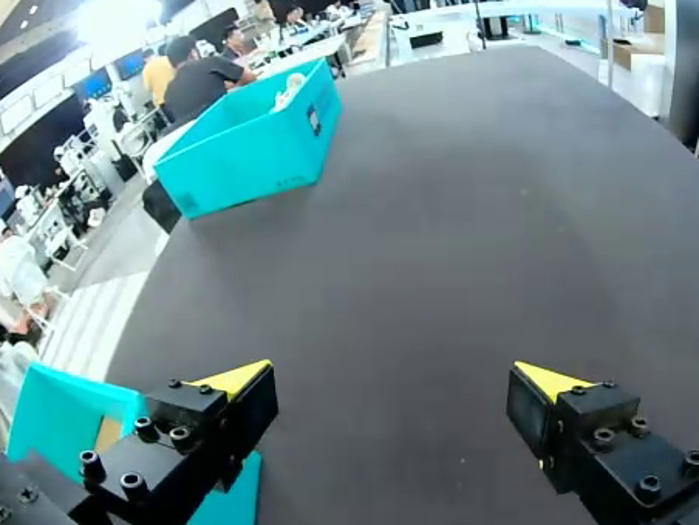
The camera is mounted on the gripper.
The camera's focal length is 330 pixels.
Prompt: Quick one: depth of the point at x=491, y=307 (mm)?
Response: 280 mm.

Prompt: what's the gap in depth from the point at x=353, y=344 to the point at x=327, y=28
[mm]
Response: 3232 mm.

Prompt: How much distance lies between the point at x=127, y=202 and the point at x=491, y=307, point to point (mm)?
Response: 4882 mm.

Prompt: Which object lies further away from the lens, the point at x=252, y=422 or the point at x=127, y=202?
Response: The point at x=127, y=202.

Prompt: Please tell me the depth of the point at x=147, y=138 as seen from the camera. [mm]
Response: 4213 mm.

